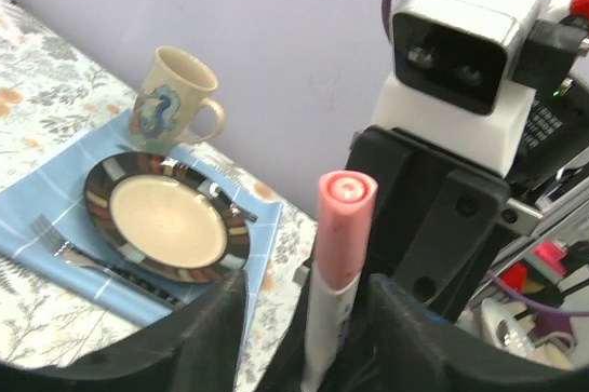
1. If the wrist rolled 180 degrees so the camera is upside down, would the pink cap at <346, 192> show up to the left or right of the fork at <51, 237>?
Left.
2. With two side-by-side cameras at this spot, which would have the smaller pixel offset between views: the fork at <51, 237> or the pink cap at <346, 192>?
The fork.
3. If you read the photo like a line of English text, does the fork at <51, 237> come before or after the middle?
Before.
